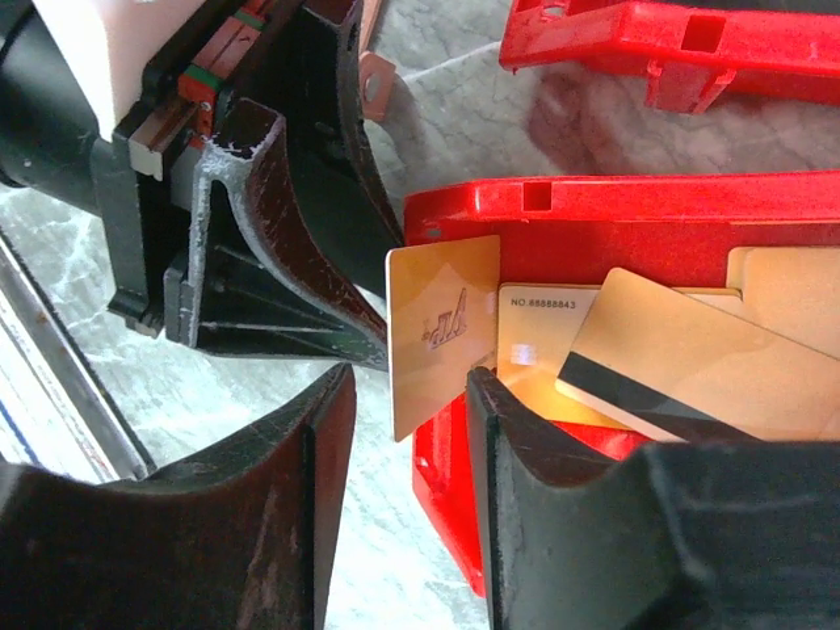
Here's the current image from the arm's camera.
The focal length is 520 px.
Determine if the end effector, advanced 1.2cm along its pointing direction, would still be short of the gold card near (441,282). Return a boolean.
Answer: true
